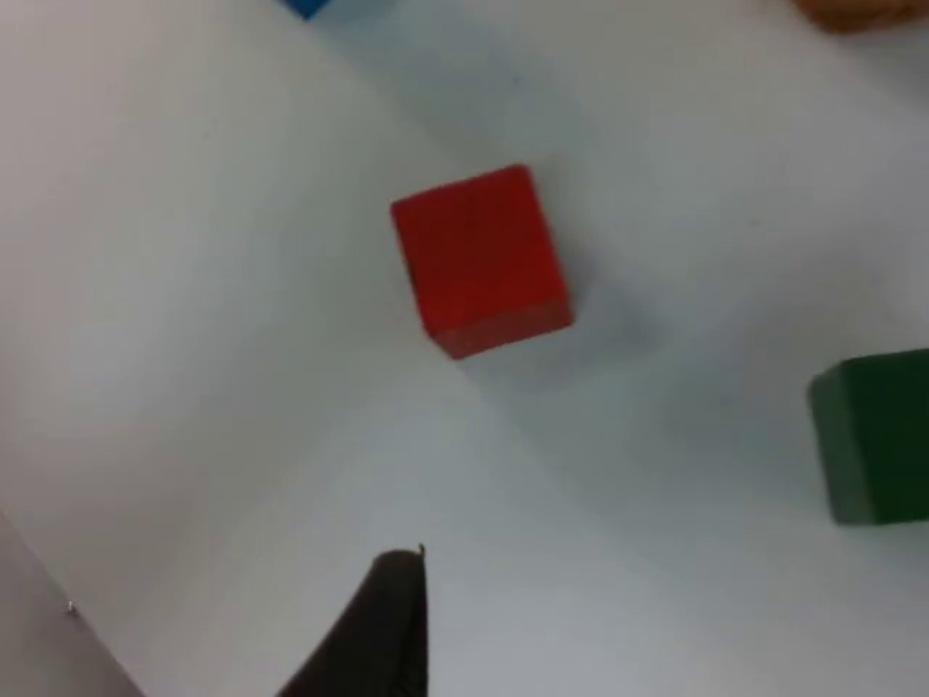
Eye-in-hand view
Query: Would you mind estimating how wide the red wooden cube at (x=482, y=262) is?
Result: ~4.7 cm
